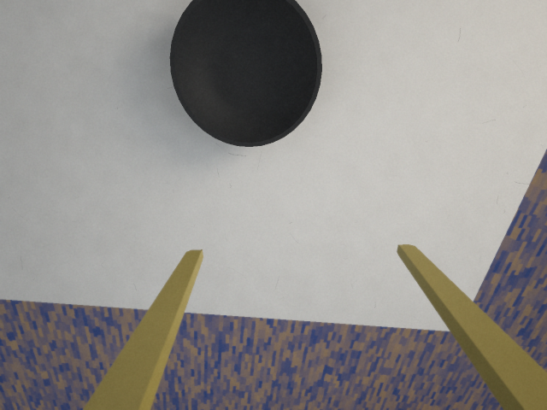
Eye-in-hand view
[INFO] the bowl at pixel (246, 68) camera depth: 0.195 metres
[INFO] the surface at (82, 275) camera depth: 0.265 metres
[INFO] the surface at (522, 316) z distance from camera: 1.268 metres
